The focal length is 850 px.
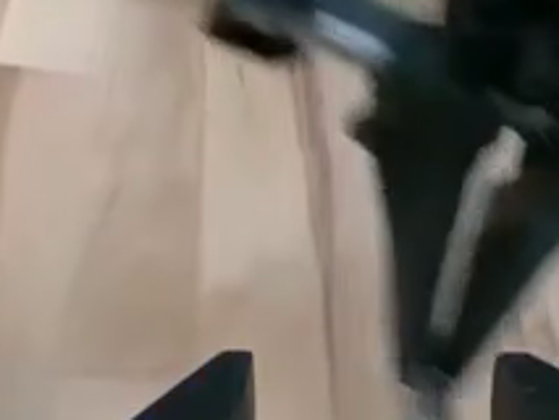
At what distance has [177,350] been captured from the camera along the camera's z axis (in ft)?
0.956

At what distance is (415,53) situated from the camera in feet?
0.732

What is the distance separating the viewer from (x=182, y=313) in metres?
0.302

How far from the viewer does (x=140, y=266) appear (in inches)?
12.29

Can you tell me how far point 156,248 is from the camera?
0.319 meters

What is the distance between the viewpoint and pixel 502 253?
0.778 feet

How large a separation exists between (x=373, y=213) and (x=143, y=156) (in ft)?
0.321

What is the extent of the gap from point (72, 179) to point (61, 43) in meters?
0.084

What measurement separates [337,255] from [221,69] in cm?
11.6

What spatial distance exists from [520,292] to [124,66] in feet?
0.729

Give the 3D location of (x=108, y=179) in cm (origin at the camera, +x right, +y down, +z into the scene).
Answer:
(-6.7, -1.2, 33.8)

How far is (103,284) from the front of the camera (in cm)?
30.4

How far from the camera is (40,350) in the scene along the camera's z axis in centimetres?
28.1

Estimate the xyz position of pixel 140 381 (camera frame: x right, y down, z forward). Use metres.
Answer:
(-0.046, 0.057, 0.280)

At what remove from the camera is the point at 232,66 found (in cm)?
40.0

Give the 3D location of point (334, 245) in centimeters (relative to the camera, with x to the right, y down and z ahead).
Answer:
(2.2, 1.4, 33.7)

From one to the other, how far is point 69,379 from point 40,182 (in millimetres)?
89
